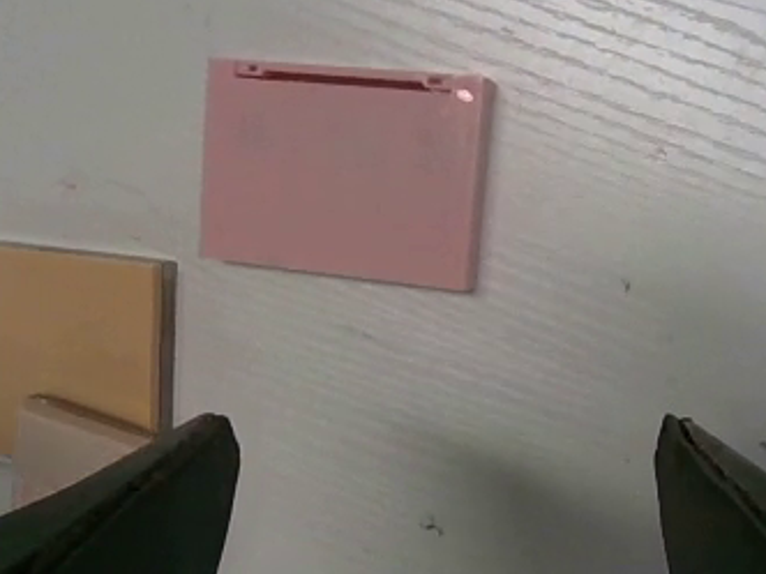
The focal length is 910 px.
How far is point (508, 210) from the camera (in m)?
0.225
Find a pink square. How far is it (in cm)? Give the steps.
Pixel: (340, 169)
Opposite edges: (338, 275), (351, 70)
Apparent size = sqrt((351 - 338)^2 + (275 - 70)^2) = 205 px
Real size: about 5.1 cm
Distance from the camera = focal length * real size / apparent size = 910 * 5.1 / 205 = 22.6 cm
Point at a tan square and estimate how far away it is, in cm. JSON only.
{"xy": [58, 323], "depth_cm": 25.2}
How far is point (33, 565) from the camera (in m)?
0.085
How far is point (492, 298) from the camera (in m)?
0.229
